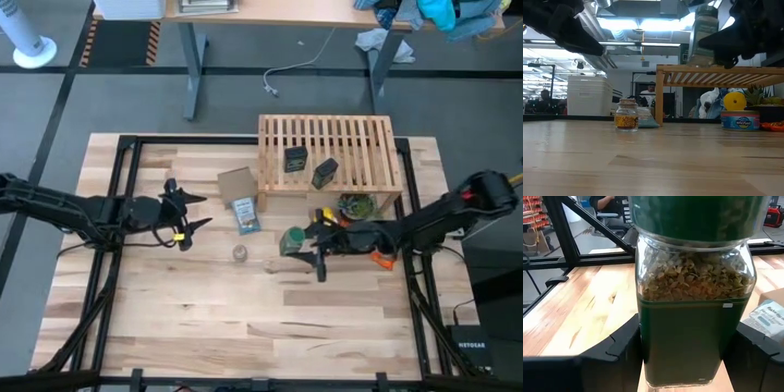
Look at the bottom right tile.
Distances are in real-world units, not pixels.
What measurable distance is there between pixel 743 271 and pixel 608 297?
0.437 m

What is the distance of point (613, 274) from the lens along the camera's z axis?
595 mm

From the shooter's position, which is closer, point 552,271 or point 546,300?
point 546,300

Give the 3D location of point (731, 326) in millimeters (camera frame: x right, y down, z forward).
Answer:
(32, 14, 71)

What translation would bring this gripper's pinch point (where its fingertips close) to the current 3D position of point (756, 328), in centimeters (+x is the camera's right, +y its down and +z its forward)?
(13.8, 3.3, 14.9)

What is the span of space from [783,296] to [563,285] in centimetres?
57.1

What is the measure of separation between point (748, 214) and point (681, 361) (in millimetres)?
68

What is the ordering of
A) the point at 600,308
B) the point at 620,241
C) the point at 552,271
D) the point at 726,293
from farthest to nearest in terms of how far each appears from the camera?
the point at 552,271, the point at 620,241, the point at 600,308, the point at 726,293

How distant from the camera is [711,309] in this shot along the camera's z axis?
0.211 ft

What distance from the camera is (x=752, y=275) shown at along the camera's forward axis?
6.0 centimetres

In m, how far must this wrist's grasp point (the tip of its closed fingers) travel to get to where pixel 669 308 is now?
0.048

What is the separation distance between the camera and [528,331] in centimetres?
38.2

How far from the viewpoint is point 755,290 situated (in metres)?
0.415

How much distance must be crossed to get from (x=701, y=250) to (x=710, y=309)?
22 millimetres

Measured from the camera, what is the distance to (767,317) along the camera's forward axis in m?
0.262

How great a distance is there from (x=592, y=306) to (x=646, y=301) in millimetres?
404

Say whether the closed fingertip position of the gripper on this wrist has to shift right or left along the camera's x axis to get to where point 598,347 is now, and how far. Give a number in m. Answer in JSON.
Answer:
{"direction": "left", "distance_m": 0.038}

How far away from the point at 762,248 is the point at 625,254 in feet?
1.642

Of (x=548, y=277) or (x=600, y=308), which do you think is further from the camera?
(x=548, y=277)

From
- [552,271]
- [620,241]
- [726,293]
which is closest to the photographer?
[726,293]

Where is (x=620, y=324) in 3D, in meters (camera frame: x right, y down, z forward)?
(-0.067, 0.063, 0.370)

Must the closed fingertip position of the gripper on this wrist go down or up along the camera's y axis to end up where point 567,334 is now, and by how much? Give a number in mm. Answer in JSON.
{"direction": "down", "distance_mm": 62}

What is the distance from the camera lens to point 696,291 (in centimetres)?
6.1

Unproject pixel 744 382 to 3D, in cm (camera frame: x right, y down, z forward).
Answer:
(3.9, 3.8, 7.2)

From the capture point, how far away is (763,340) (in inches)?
2.66

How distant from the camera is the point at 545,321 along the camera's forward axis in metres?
0.411

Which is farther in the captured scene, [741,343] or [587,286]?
[587,286]
